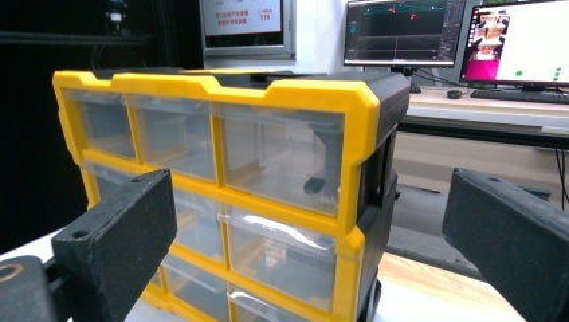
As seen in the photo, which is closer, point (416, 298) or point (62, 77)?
point (62, 77)

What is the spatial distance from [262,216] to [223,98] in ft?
0.339

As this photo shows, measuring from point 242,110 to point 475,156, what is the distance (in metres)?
1.355

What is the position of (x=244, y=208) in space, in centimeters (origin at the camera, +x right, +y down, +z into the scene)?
(-3.4, 4.2, 25.8)

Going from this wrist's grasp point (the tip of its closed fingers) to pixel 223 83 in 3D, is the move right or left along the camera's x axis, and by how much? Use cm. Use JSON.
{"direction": "left", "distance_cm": 6.0}

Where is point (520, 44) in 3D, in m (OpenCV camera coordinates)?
(1.077, -0.529, 1.320)

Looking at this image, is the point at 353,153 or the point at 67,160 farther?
the point at 67,160

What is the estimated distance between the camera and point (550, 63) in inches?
50.33

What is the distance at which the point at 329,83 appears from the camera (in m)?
0.181

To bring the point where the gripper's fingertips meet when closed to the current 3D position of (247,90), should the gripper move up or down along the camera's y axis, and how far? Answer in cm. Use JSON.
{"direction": "up", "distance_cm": 5.9}

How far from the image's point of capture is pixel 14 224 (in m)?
1.214

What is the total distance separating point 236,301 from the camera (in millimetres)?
298

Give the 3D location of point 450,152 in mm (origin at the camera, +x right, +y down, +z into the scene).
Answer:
(752, -38, 1312)

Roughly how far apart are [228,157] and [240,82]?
0.069 metres

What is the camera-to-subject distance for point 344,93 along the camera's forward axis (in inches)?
6.87

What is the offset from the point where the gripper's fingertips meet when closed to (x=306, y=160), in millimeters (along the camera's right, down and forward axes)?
(8, -7, 104)

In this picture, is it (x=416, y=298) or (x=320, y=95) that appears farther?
(x=416, y=298)

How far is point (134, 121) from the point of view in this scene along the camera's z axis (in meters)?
0.311

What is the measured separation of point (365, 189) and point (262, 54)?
4.689ft

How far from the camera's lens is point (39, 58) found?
116.2 cm

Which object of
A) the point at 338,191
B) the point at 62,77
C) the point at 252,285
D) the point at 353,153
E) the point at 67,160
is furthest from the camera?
the point at 67,160

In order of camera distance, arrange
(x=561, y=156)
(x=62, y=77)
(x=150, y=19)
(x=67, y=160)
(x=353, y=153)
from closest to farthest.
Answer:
(x=353, y=153)
(x=62, y=77)
(x=561, y=156)
(x=67, y=160)
(x=150, y=19)

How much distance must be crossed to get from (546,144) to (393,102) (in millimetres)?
947

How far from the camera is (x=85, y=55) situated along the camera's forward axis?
1.299 metres

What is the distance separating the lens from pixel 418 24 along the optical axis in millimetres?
1505

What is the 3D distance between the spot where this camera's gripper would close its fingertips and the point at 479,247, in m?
0.058

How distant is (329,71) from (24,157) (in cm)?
145.1
